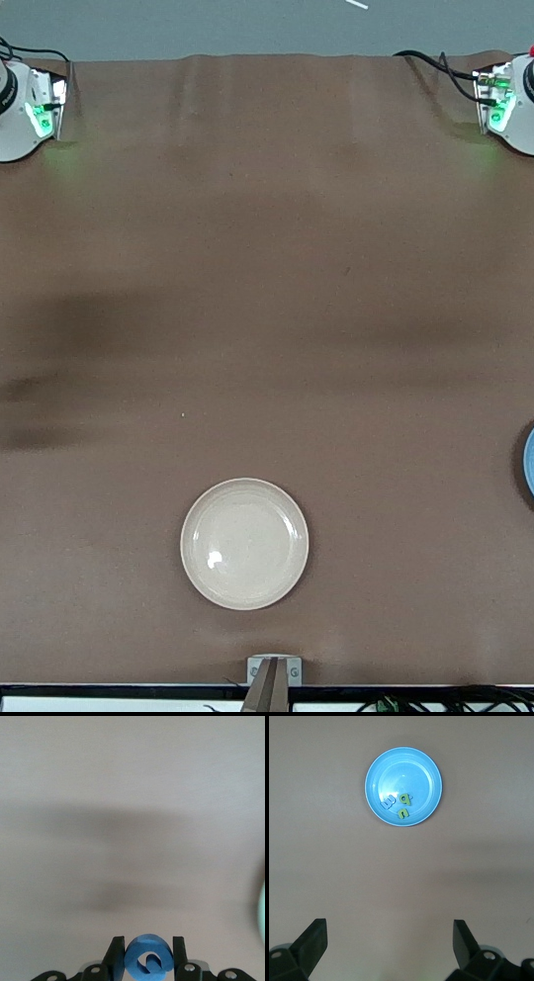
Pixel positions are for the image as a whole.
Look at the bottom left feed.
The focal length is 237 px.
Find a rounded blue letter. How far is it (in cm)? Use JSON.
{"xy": [148, 960], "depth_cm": 15.1}
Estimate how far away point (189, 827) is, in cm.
26.0
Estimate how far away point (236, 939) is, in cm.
28.9
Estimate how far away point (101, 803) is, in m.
0.259
